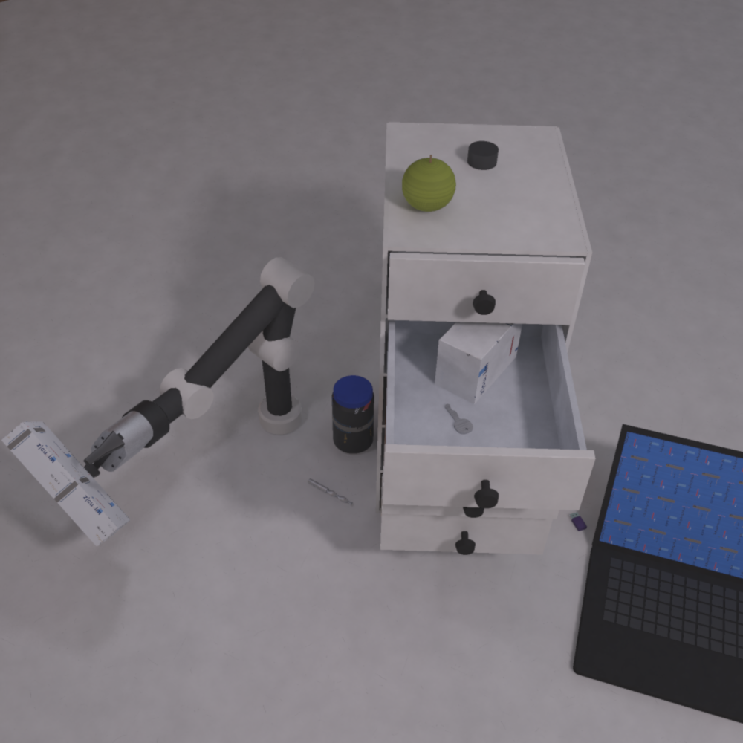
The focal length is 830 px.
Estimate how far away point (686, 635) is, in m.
1.203
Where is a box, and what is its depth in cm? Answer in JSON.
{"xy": [475, 357], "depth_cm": 103.6}
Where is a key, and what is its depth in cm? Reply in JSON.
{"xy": [460, 422], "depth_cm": 106.5}
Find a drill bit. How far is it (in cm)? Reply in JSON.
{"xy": [328, 491], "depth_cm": 138.5}
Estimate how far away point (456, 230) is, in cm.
100.9
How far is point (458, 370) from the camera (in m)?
1.071
